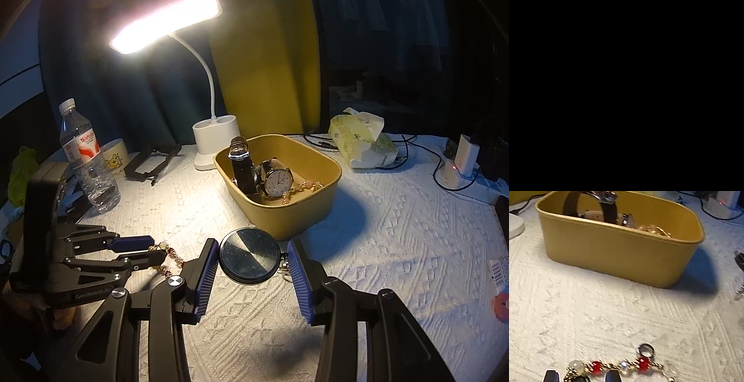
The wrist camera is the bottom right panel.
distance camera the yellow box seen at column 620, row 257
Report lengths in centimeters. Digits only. 19.3
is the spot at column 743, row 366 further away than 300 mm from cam No.
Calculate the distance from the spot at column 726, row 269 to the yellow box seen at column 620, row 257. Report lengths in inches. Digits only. 6.1
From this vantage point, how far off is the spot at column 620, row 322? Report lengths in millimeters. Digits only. 169
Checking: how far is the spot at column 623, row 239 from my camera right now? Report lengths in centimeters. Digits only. 17.9
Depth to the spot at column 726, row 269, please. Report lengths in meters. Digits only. 0.268
